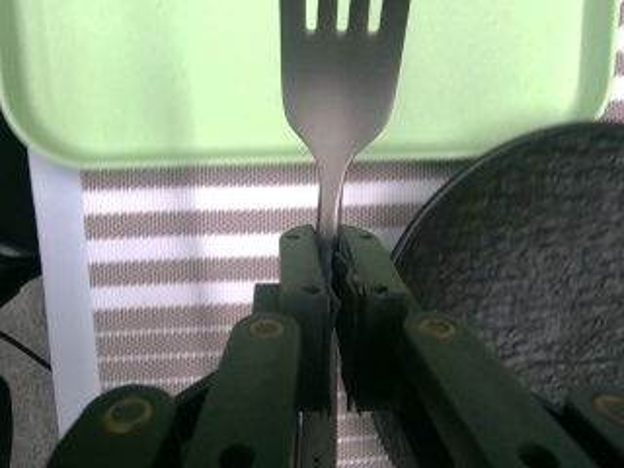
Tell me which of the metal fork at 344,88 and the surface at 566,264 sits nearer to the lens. the metal fork at 344,88
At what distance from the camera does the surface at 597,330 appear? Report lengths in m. 0.224 m
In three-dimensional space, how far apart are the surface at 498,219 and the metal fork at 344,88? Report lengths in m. 0.133 m
